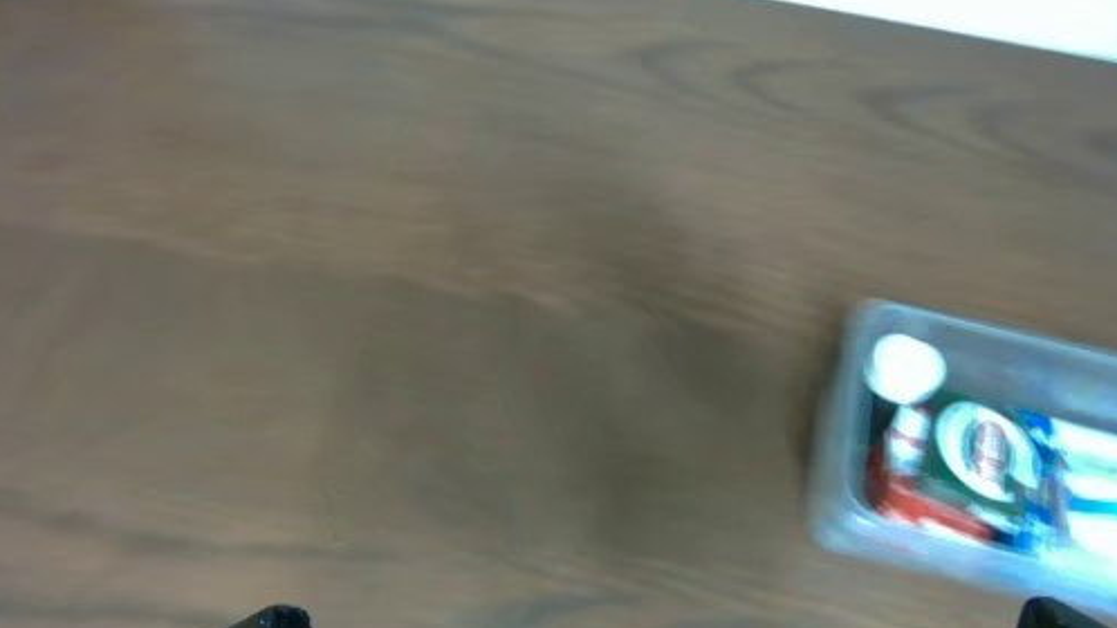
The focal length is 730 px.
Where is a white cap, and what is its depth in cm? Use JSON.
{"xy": [907, 362], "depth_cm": 40.5}
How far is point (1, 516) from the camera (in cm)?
42.7
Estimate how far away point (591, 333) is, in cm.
50.6
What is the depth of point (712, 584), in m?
0.443
